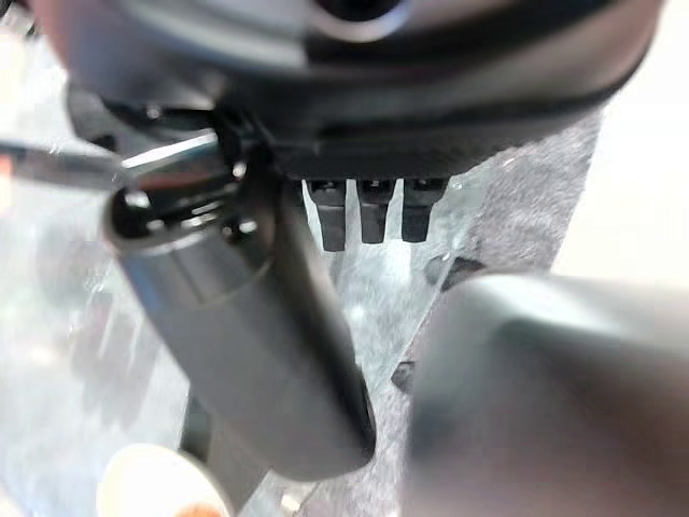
How far away does the surface at column 337, row 165 sit from the point where this was shot? Give it in mm.
Answer: 69 mm
what depth is the surface at column 306, row 376 at
Give it in mm.
Answer: 80 mm
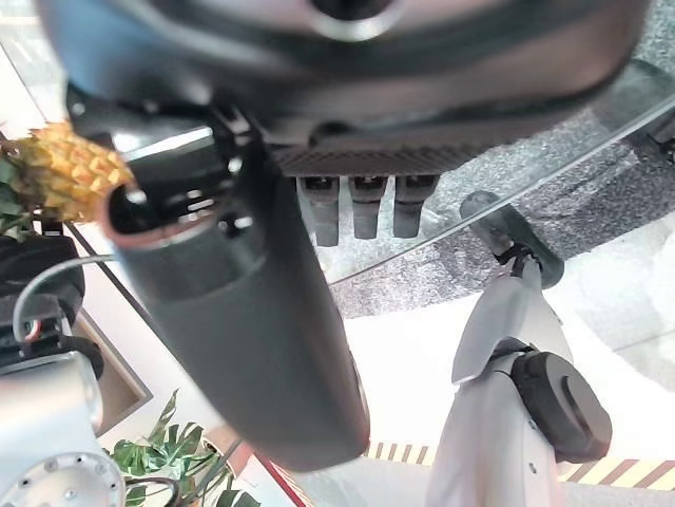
How far away does the surface at column 77, row 388 sit from the point where this was shot? Give it in mm.
Answer: 227 mm
what depth is the surface at column 604, row 264 at
Give it in mm.
Answer: 621 mm
